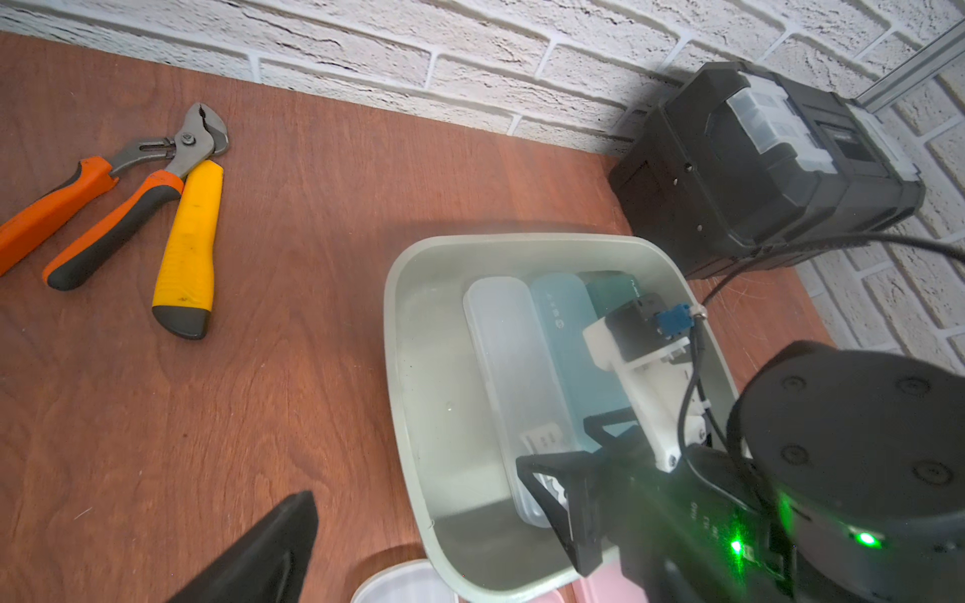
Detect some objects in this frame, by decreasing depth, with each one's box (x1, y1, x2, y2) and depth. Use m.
1. black toolbox: [609, 62, 924, 278], 0.353 m
2. clear plastic case: [463, 276, 578, 528], 0.316 m
3. gray plastic bin: [384, 234, 736, 603], 0.266 m
4. yellow utility knife: [152, 160, 223, 340], 0.248 m

